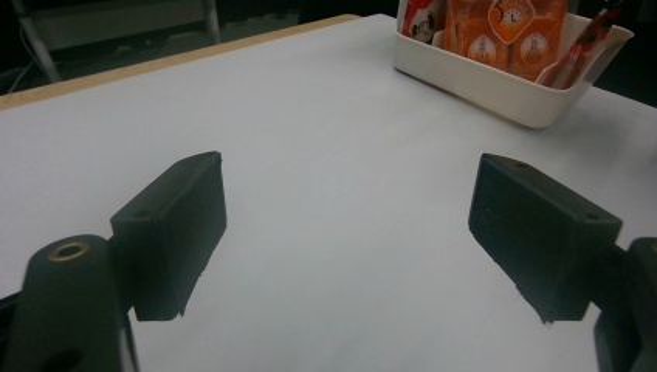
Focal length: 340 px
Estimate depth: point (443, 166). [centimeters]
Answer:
31.8 cm.
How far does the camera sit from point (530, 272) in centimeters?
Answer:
8.2 cm.
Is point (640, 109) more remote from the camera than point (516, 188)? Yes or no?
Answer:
Yes.
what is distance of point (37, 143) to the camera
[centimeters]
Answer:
29.6 cm.
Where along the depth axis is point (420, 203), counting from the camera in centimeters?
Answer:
27.9 cm.
